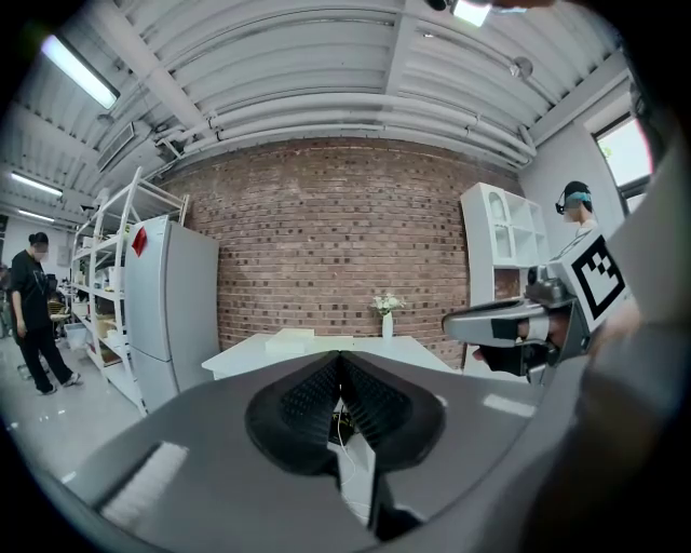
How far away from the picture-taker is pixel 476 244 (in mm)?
1113

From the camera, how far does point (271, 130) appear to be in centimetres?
110.6

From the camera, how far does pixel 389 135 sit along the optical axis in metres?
1.32

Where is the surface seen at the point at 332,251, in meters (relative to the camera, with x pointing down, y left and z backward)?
(-0.181, 0.081, -1.248)

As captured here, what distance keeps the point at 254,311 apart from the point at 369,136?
196.1cm

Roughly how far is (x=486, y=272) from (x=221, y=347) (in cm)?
228.6

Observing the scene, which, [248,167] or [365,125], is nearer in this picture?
[365,125]

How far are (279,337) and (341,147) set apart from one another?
1710mm

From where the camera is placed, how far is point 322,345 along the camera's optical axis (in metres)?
1.04

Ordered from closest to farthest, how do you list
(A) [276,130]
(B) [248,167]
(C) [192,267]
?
(C) [192,267] < (A) [276,130] < (B) [248,167]

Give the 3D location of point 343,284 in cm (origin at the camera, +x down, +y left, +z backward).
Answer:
(7.8, -1.1, -123.5)

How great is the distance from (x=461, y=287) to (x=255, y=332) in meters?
1.81

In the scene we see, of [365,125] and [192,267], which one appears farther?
[365,125]

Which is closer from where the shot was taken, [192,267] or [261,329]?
[192,267]

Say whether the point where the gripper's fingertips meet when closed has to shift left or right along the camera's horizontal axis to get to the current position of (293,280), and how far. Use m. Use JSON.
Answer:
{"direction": "left", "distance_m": 0.390}

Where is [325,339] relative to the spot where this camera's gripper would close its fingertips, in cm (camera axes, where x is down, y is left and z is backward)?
(42.7, 13.2, -103.2)

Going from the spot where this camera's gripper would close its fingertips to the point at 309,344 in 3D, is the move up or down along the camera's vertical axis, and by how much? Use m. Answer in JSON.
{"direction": "down", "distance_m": 0.423}

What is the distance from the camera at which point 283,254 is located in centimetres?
123.9

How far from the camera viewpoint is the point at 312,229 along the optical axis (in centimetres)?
125.5

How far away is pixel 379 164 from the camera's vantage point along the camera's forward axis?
1.31 metres

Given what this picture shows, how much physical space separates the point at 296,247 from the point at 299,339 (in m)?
0.69

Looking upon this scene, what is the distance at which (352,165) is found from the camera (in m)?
1.30

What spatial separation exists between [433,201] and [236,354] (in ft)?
6.24

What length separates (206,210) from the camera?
124.8cm

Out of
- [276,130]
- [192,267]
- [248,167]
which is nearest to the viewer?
[192,267]

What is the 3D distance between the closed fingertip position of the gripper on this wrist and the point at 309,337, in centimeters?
116.1

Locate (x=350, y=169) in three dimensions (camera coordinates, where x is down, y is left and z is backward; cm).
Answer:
(-94.0, -7.1, -129.8)
